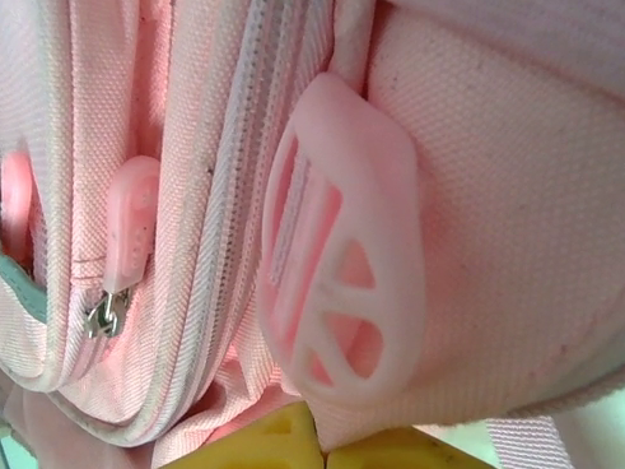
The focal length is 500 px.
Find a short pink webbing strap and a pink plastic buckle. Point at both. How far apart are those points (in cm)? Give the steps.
Short pink webbing strap: pixel (531, 450), depth ≈ 12.3 cm
Pink plastic buckle: pixel (341, 278), depth ≈ 7.0 cm
Offset in the image plane ≈ 6.7 cm
Depth offset = 12.3 - 7.0 = 5.3 cm
Total distance = √(offset in the image plane² + depth offset²) = √(6.7² + 5.3²) = 8.5 cm
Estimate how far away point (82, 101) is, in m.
0.094
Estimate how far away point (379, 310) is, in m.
0.067
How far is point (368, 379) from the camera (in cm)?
7.0
